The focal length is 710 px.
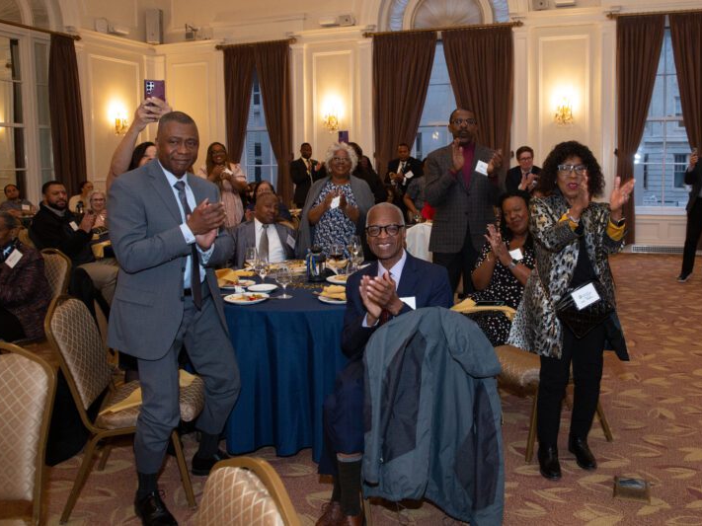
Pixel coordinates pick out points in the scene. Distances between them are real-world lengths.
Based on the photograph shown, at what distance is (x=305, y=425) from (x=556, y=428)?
124cm

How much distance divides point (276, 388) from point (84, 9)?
10526mm

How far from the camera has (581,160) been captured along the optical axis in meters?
3.26

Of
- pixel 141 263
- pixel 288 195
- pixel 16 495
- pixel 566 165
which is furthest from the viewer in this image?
pixel 288 195

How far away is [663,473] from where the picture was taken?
346 centimetres

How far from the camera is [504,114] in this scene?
452 inches

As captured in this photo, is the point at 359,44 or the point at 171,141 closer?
the point at 171,141

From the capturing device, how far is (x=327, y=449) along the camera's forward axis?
9.86ft

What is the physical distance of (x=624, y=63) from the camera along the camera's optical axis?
35.8ft

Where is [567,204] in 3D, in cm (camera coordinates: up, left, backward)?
(27, -100, -328)

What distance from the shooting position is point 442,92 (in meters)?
12.2

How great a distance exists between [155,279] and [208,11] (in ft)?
38.4

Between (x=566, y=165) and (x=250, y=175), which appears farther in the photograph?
(x=250, y=175)

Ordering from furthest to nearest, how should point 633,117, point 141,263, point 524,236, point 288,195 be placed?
1. point 288,195
2. point 633,117
3. point 524,236
4. point 141,263

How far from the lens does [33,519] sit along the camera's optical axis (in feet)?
6.99

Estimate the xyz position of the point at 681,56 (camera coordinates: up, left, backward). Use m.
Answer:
(3.13, -5.02, -10.72)

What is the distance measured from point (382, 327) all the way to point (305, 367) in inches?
46.1

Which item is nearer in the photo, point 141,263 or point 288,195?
point 141,263

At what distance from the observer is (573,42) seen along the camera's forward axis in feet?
36.5

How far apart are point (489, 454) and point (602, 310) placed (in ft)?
3.54

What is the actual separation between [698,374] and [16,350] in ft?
14.6

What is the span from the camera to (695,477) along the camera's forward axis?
3402 millimetres

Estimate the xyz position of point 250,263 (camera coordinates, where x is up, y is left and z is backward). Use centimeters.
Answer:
(-1, 58, -412)
